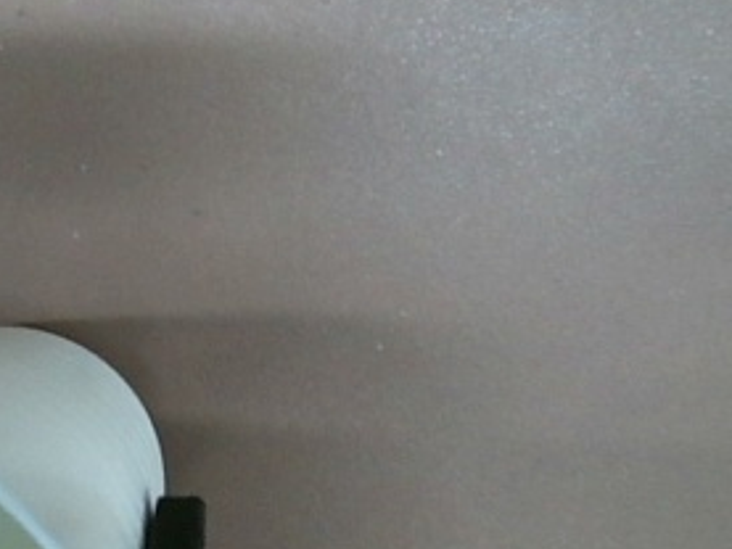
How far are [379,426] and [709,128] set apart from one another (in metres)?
0.082

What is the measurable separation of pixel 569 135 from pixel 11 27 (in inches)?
4.10

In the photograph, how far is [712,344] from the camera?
204mm

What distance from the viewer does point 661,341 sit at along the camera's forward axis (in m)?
0.203

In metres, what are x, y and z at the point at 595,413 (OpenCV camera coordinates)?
(0.042, 0.026, 0.204)

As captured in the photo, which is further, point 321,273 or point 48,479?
point 321,273

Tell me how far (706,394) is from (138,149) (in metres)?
0.116

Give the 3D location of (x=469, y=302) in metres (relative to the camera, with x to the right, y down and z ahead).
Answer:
(0.018, 0.005, 0.197)

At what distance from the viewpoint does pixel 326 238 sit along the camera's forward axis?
0.628 feet

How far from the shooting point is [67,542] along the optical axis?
0.119 m

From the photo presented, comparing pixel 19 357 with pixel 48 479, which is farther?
pixel 19 357

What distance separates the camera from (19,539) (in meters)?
0.200

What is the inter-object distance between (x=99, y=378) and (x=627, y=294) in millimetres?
99

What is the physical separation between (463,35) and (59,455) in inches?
4.08

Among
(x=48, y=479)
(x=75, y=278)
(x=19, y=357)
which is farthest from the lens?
(x=75, y=278)

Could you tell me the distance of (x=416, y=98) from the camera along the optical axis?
0.618 ft

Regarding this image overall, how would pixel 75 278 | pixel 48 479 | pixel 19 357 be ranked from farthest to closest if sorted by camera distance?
pixel 75 278 → pixel 19 357 → pixel 48 479

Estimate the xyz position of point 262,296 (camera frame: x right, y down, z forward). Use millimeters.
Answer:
(-20, 4, 192)

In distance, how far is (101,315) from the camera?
189mm

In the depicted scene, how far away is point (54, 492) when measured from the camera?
4.96 inches

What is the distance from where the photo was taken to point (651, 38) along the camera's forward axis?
0.629ft

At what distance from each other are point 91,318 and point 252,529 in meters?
0.051
